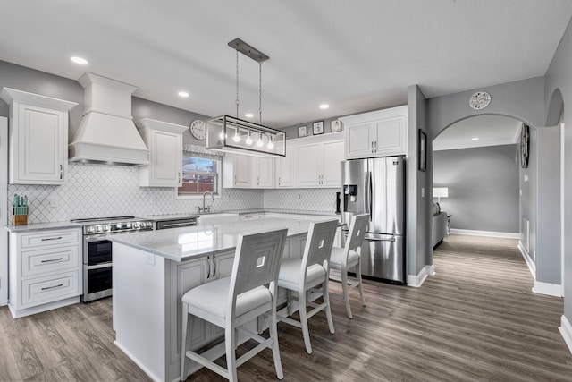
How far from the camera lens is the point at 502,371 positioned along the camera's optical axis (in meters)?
2.01

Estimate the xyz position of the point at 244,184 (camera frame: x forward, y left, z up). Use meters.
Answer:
(5.77, 0.85, 0.13)

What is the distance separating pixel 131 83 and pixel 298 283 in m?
3.38

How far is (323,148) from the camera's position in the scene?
5.29m

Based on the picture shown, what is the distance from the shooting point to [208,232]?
8.37ft

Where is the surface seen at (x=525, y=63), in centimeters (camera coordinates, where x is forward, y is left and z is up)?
(316, -269, 144)

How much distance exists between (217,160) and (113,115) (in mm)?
2148

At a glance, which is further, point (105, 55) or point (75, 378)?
point (105, 55)

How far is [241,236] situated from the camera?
62.2 inches

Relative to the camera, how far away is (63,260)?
3127mm

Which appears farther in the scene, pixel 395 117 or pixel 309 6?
pixel 395 117

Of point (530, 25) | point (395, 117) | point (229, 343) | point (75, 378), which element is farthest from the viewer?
point (395, 117)

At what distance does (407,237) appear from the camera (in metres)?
3.95

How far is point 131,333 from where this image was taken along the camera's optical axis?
212cm

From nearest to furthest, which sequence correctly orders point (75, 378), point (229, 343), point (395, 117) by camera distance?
point (229, 343) < point (75, 378) < point (395, 117)

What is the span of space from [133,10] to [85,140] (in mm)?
1824

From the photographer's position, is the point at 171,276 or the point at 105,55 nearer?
the point at 171,276

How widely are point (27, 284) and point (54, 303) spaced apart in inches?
14.2

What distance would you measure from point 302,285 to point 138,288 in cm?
121

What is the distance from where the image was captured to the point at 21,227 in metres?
2.95

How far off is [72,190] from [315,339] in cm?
350

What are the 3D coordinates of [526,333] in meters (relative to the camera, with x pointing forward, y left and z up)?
(2.56, -2.20, -1.30)

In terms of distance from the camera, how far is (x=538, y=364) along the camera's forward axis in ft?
6.87
